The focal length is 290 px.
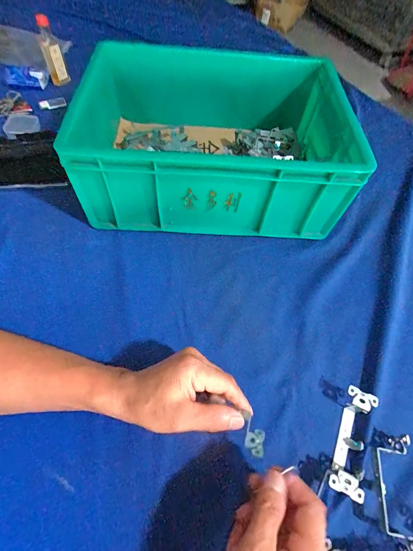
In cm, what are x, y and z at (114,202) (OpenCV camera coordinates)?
(-13.3, -10.5, 41.5)

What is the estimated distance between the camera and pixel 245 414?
0.959ft

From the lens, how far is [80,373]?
290 mm

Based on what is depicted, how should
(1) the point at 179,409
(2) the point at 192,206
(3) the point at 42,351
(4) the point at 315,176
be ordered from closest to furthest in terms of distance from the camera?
1. (1) the point at 179,409
2. (3) the point at 42,351
3. (4) the point at 315,176
4. (2) the point at 192,206

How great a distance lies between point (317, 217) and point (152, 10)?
118.8 cm

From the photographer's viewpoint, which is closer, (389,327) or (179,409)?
(179,409)

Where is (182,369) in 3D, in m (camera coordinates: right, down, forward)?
(-0.023, 0.089, 0.274)

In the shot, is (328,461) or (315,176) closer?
(328,461)

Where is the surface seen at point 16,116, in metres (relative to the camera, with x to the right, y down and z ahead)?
(-0.360, -0.301, 0.545)

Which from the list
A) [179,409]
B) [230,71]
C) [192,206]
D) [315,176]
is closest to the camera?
[179,409]

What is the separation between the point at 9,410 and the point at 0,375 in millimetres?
44

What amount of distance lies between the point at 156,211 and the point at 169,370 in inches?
9.68

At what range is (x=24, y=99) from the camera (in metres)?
0.572

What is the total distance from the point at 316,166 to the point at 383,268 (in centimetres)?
20.9

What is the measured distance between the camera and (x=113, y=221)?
449mm

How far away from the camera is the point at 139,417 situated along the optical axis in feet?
0.905

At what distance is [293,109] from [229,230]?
301 millimetres

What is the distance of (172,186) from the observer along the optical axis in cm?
38.7

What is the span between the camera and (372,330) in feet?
1.289

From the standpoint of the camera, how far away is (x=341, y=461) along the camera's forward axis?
31.6 centimetres

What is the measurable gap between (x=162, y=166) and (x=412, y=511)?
46.1cm

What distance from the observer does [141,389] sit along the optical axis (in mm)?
281

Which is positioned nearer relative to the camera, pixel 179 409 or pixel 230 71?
pixel 179 409
